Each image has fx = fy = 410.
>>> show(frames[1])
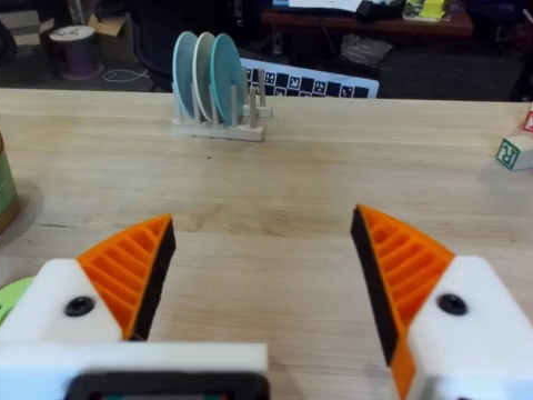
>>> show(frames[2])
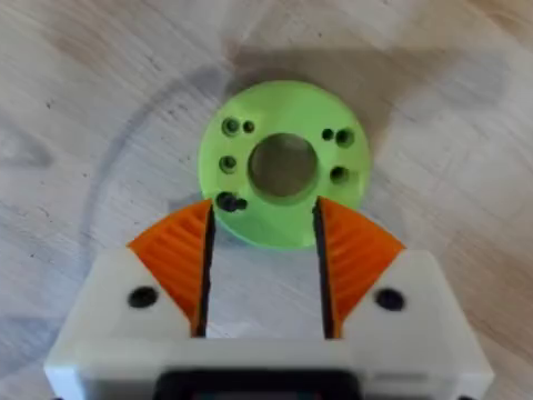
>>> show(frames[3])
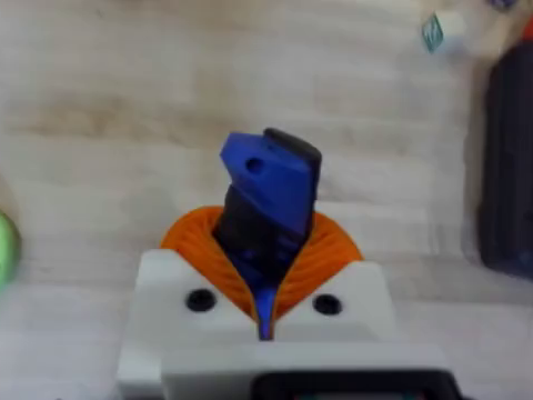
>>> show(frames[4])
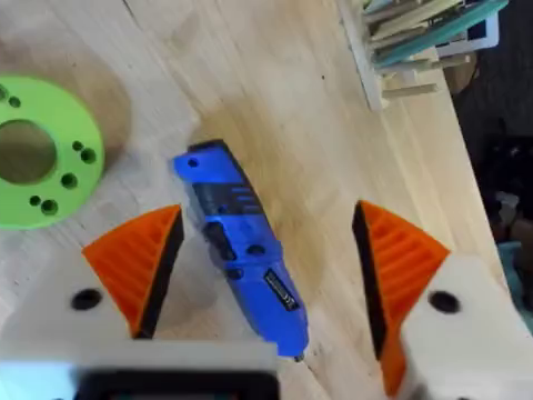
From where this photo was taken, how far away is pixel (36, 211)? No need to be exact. 0.24 m
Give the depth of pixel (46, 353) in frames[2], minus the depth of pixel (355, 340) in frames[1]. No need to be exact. -0.06 m
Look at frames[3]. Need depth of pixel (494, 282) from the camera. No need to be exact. 0.43 m
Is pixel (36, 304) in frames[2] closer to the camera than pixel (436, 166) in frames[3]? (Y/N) Y
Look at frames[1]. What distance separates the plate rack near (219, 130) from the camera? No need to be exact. 0.55 m
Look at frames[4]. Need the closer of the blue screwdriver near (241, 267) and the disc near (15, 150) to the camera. the disc
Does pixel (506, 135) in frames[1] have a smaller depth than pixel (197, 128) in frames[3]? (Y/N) N
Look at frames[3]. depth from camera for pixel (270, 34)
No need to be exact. 0.46 m
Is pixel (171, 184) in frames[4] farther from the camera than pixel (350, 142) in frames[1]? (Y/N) N
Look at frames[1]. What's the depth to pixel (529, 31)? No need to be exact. 2.99 m
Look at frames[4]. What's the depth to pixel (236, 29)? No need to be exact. 0.33 m
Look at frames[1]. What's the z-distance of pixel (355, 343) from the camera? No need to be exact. 0.32 m
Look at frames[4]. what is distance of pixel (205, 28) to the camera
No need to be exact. 0.31 m
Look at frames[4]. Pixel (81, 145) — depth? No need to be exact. 0.25 m
